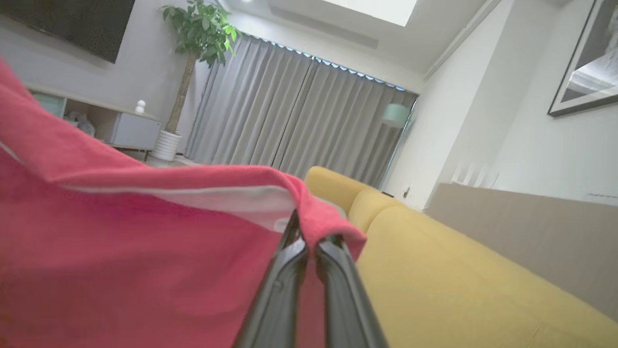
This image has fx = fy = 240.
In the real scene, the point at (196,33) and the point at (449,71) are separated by 2.7m, point to point.
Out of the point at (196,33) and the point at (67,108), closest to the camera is the point at (67,108).
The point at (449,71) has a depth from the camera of 2.3m.
